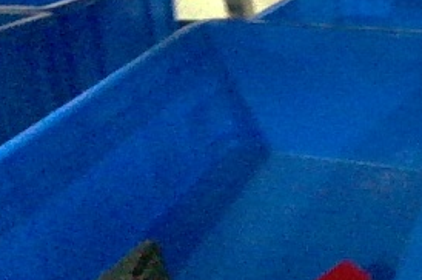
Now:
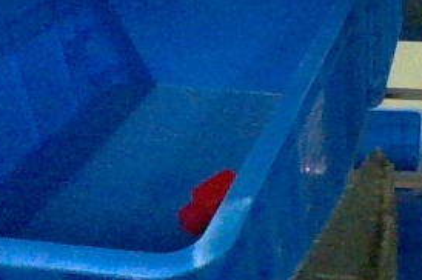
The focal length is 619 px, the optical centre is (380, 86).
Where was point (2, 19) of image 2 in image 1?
[132, 96]
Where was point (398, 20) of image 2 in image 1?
out of view
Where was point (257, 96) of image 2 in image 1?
[373, 167]
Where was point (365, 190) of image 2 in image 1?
on the gripper
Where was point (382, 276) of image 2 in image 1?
on the gripper
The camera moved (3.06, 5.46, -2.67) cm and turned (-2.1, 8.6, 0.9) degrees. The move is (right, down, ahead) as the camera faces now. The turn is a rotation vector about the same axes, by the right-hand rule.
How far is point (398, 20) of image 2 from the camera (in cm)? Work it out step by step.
In image 1: out of view, so can't triangulate
Depth ≈ 88.7 cm
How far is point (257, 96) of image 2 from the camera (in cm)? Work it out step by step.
In image 1: (373, 167)
Lens distortion: small
Corrected for the turn = (373, 167) rotated by (2.1, -8.6, -0.9) degrees = (281, 146)
Parallax in y = 146 - 96 = 50 px
Pixels from centre = 146 - 86 = 60 px
Depth = (focal length · move down - pixels from centre · move ahead) / parallax = (619 · 5.46 - 60 · (-2.67)) / 50 = (3379.74 - (-160.2)) / 50 = 3539.94 / 50 = 70.8 cm
